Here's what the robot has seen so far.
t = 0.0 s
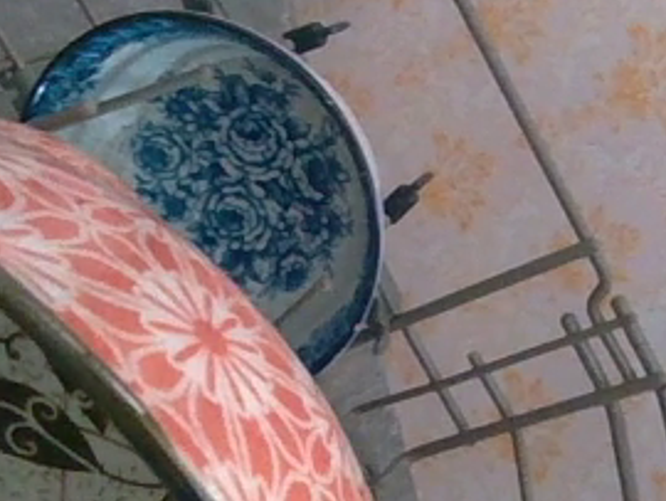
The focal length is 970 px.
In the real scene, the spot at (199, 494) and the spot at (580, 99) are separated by 46.6 centimetres, point to point.
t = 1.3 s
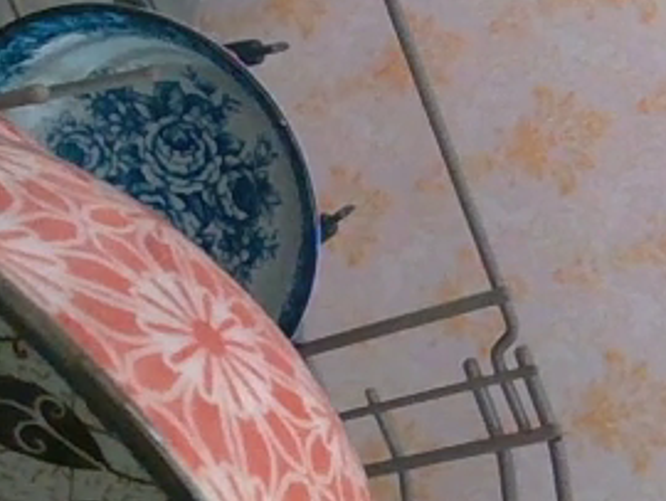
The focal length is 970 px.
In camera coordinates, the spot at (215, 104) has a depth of 29.2 centimetres.
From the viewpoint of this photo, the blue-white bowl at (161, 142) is 30.6 centimetres away.
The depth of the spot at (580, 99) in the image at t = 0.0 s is 49.7 centimetres.
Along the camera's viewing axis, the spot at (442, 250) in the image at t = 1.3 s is 51.2 centimetres out.
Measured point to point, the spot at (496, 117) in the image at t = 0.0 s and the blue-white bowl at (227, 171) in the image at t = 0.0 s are 24.5 centimetres apart.
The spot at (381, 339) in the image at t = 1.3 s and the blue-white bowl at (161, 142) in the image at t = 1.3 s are 24.2 centimetres apart.
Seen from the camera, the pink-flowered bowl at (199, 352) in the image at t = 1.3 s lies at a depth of 7.3 centimetres.
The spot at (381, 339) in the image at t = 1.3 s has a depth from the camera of 51.9 centimetres.
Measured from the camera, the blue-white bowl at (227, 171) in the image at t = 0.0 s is 32.3 centimetres away.
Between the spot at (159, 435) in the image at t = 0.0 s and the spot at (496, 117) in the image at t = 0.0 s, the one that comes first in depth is the spot at (159, 435) in the image at t = 0.0 s.
